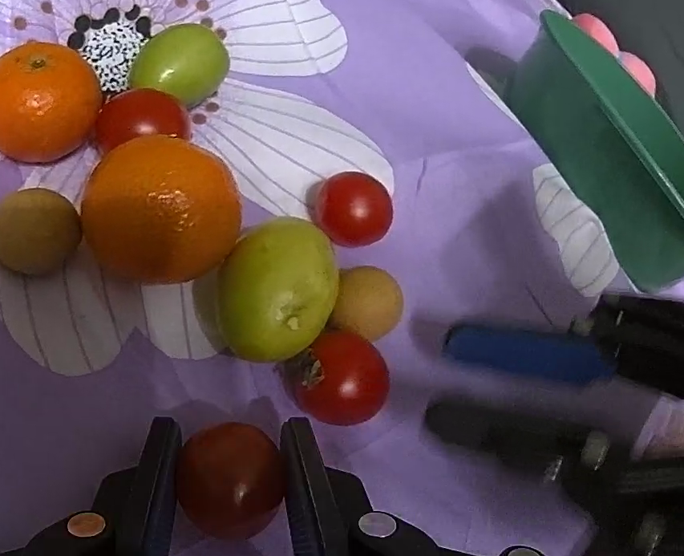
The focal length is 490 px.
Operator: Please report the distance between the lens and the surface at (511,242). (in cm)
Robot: Its depth is about 22.4 centimetres.
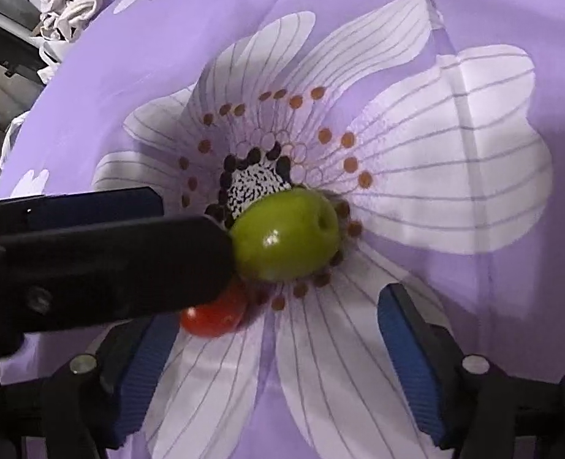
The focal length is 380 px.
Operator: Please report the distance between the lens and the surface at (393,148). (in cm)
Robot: Its depth is about 13.1 centimetres.
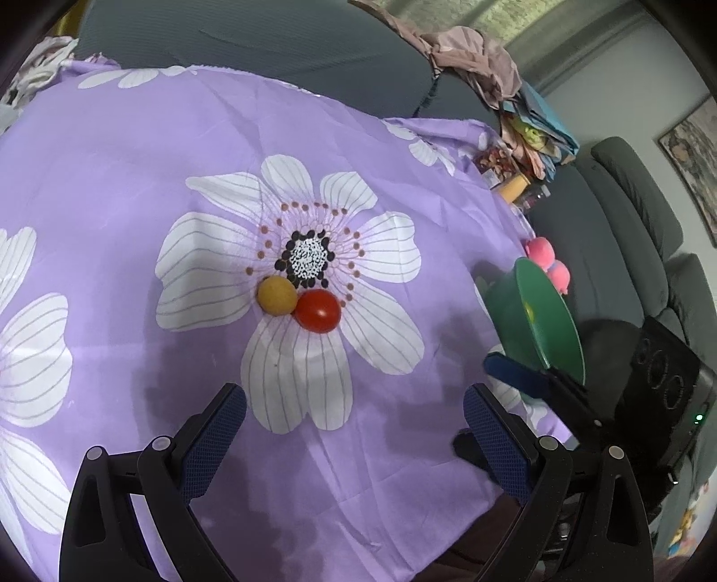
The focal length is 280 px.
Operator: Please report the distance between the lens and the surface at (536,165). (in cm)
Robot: Its depth is about 65.1 centimetres.
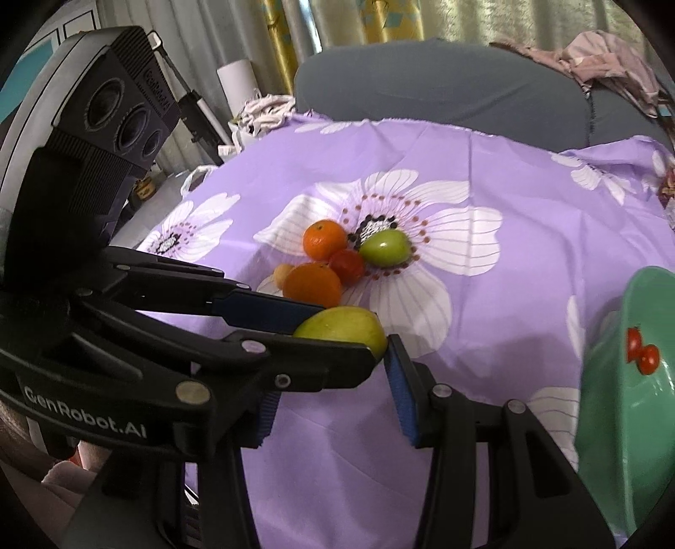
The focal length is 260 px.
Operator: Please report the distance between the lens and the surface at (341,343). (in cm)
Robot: Its depth is about 8.8 centimetres.
